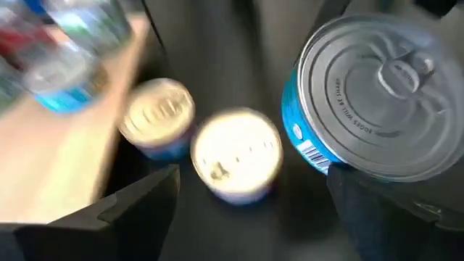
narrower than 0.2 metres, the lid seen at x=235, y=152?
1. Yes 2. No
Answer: 1. Yes
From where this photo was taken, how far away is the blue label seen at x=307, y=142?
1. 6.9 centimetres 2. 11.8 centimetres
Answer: 2. 11.8 centimetres
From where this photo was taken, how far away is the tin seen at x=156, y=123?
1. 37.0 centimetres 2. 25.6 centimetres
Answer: 2. 25.6 centimetres
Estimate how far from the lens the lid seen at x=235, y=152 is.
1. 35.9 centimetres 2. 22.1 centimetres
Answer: 2. 22.1 centimetres
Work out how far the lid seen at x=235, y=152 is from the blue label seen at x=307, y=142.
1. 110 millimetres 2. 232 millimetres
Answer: 1. 110 millimetres
